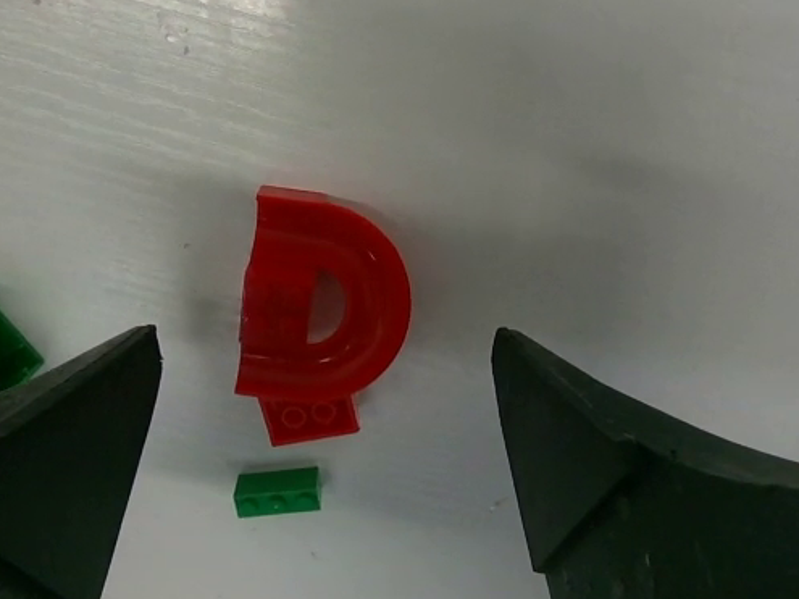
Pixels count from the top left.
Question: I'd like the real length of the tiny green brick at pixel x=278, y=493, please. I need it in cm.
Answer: 2.4 cm

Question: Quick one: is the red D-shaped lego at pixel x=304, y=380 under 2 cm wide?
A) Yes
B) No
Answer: B

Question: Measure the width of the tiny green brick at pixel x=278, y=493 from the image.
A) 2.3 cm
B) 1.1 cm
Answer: B

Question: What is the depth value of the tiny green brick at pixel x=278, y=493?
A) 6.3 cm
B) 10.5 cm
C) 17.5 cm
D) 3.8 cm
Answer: C

